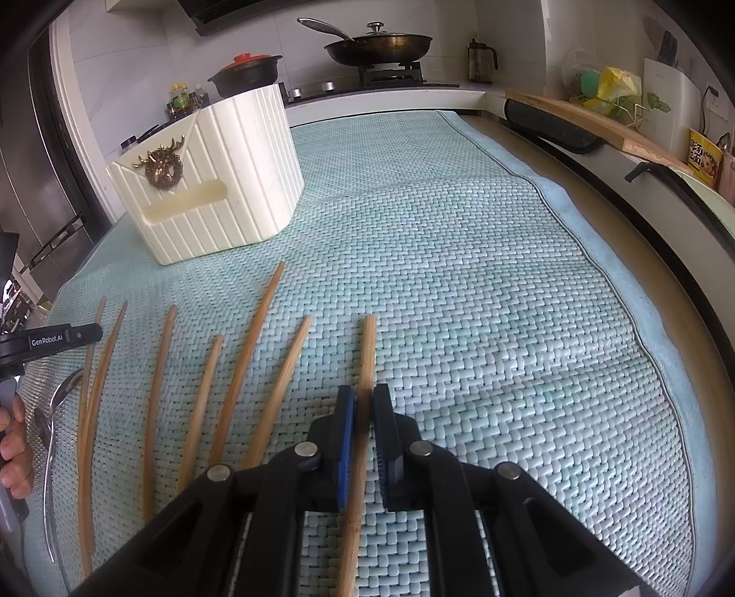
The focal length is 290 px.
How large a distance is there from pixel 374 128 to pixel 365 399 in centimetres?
48.1

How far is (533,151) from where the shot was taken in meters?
0.336

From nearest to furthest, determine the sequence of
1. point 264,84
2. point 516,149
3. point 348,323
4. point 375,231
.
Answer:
point 348,323 < point 375,231 < point 516,149 < point 264,84

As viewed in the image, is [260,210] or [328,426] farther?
[260,210]

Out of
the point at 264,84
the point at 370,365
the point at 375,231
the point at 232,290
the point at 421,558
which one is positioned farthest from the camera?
the point at 264,84

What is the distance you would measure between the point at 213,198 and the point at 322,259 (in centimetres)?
10.3

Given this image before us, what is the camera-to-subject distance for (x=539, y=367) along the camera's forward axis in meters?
0.121

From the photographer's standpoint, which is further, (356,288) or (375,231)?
(375,231)

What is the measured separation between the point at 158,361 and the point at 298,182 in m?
0.211

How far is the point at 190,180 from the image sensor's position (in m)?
0.175

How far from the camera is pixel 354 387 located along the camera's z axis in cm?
12.9

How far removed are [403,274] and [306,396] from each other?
0.310 feet

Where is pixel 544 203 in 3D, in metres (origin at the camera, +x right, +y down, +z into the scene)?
(0.166, -0.092, 0.219)

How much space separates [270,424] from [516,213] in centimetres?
23.9

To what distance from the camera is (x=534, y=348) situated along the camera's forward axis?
0.128 m

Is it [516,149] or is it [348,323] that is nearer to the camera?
[348,323]

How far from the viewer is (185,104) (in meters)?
0.750

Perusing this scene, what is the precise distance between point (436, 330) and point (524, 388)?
0.180 feet

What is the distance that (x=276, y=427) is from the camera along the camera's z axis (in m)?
0.118

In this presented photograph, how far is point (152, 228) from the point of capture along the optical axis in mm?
201

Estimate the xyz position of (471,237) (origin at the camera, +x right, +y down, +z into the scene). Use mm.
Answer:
(77, -46, 198)

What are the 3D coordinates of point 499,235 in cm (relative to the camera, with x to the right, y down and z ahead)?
(9.9, -4.8, 19.6)

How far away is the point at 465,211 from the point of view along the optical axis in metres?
0.220
